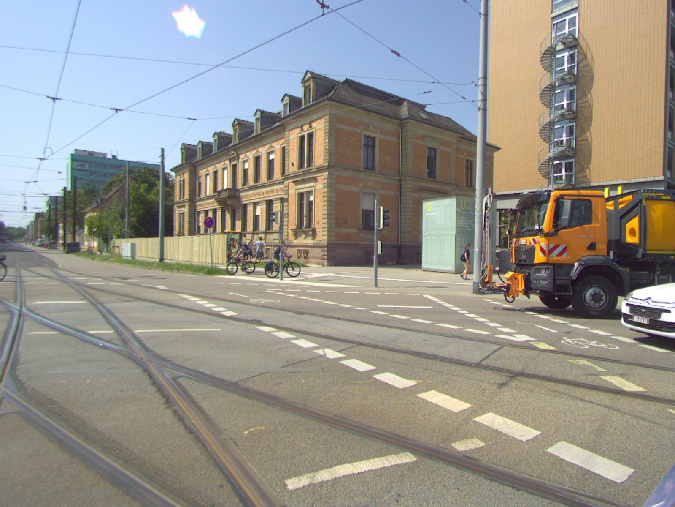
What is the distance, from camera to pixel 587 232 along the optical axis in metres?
9.74

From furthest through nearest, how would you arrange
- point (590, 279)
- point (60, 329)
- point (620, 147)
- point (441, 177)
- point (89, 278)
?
point (620, 147) > point (441, 177) > point (89, 278) > point (590, 279) > point (60, 329)

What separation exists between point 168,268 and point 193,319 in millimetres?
17919

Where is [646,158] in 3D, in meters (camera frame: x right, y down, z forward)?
(27.99, -8.26, 36.61)

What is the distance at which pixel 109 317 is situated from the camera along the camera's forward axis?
27.8ft

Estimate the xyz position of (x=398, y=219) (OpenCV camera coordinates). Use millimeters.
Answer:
(4715, -2565, 32361)

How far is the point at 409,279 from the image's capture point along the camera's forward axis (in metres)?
18.9

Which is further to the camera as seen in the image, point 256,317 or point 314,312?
point 314,312

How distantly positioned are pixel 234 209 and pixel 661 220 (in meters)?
38.9

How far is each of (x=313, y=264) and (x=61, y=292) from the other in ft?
53.7

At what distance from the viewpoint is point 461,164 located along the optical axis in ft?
122

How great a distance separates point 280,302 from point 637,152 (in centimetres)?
4047

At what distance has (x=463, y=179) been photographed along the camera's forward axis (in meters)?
37.3

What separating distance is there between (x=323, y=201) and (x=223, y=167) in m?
21.1

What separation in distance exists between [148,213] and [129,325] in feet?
198

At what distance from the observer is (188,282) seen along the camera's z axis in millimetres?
17053

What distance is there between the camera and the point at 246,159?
41147 mm

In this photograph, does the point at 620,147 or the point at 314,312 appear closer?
the point at 314,312

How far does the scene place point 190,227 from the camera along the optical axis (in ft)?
171

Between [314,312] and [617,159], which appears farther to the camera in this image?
[617,159]

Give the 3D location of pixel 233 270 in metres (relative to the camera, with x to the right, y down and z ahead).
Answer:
(-5.69, 0.90, 23.43)

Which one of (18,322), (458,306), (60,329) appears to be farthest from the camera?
(458,306)

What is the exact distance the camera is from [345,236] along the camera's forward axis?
1156 inches
